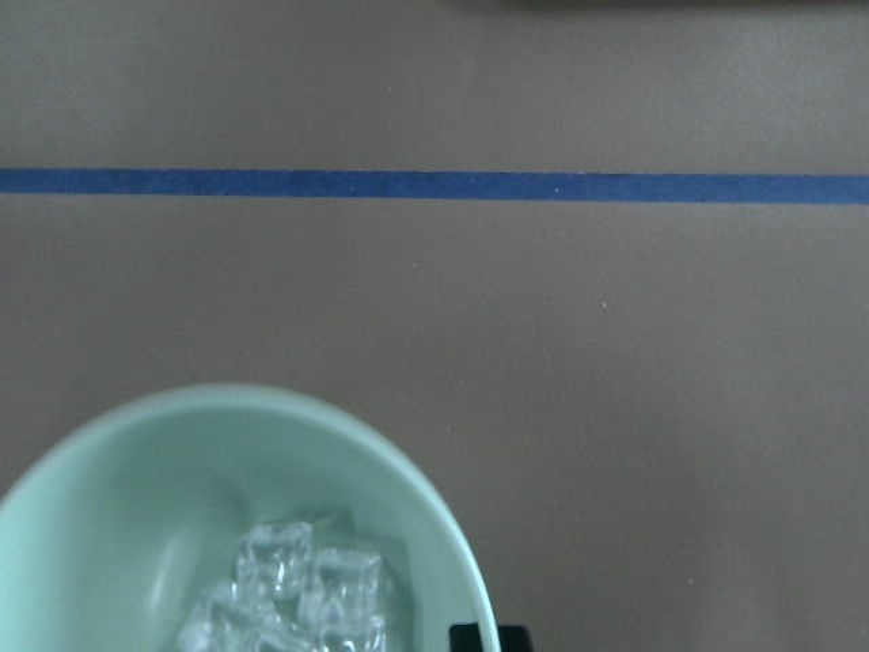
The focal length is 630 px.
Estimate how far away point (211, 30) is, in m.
0.238
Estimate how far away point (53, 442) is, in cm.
21.4
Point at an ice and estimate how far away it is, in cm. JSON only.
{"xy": [276, 550], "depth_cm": 18.6}
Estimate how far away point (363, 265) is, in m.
0.213
